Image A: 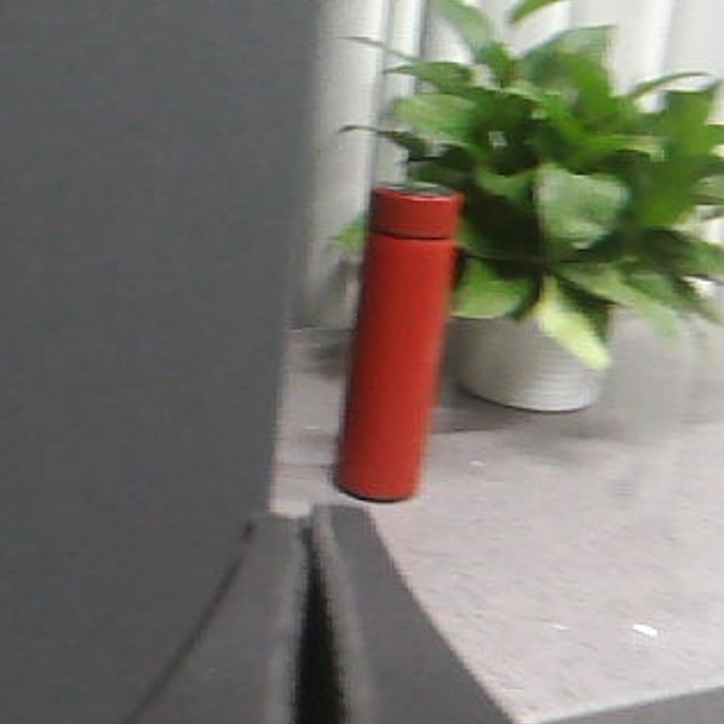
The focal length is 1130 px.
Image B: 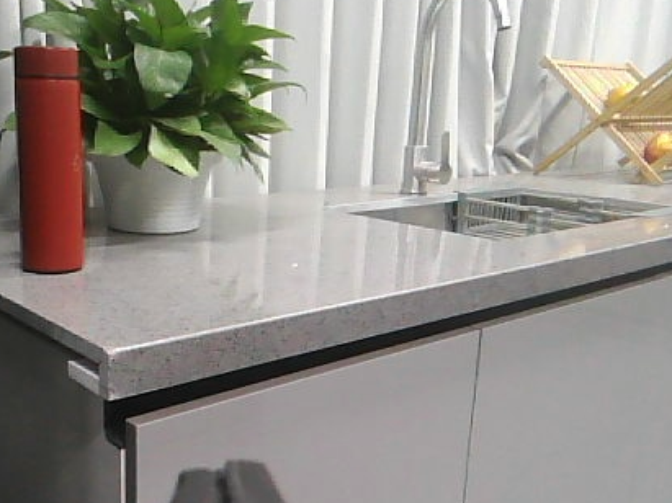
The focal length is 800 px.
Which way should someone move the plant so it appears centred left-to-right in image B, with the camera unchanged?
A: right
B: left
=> A
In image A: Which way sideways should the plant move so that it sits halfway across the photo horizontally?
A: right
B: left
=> B
